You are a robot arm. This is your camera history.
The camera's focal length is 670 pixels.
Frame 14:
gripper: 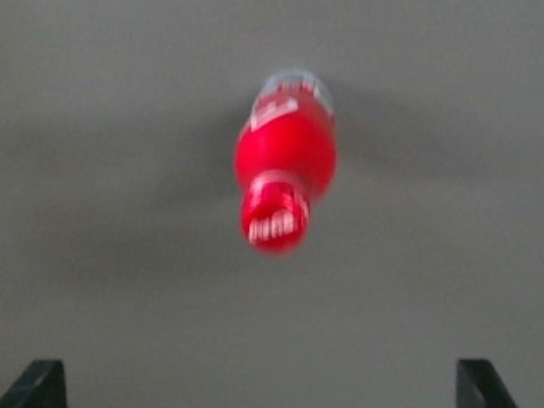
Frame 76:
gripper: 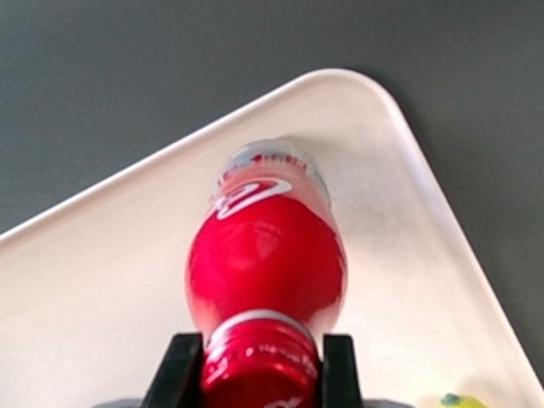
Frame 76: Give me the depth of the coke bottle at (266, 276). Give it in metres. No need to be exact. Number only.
0.16
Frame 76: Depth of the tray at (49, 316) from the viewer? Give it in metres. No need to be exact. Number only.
0.34
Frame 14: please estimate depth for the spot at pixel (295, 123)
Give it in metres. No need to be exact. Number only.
0.32
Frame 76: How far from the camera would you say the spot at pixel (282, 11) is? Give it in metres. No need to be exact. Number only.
0.31
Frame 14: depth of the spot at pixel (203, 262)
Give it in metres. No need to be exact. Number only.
0.47
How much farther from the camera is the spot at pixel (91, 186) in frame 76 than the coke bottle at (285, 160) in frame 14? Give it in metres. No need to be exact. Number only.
0.04
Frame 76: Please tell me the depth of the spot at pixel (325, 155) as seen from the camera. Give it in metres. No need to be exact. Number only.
0.32
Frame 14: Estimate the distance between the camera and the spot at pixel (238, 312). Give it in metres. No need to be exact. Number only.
0.48
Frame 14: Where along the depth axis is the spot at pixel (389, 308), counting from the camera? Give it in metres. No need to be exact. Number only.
0.47
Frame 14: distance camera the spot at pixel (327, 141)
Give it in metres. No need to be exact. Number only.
0.33
